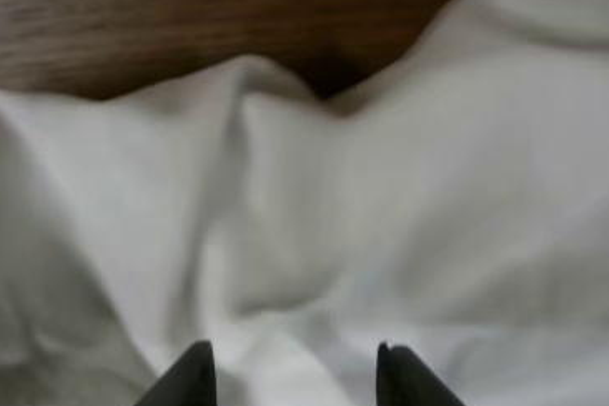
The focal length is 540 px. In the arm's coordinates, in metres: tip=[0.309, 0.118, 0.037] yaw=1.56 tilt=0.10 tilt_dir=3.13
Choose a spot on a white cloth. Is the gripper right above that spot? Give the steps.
White cloth: at (538, 212)
Where the gripper would land: (309, 271)
Offset right in the picture ≈ 0.053 m
Offset up in the picture ≈ 0.015 m
Picture right, in the arm's axes = (cos(yaw), sin(yaw)) = (cos(1.56), sin(1.56)) = (0.011, 1.000)
Picture up, in the arm's axes = (-sin(yaw), cos(yaw)) = (-1.000, 0.011)
Move = offset right × picture right + offset up × picture up = 0.053 × (0.011, 1.000) + 0.015 × (-1.000, 0.011) = (-0.014, 0.053) m
New position = tip + move = (0.309, 0.118) + (-0.014, 0.053) = (0.295, 0.171) m
Length of the move = √((-0.014)² + 0.053²) = 0.055 m
Lined up (within 0.02 m)? 0.055 ≥ 0.02, so no
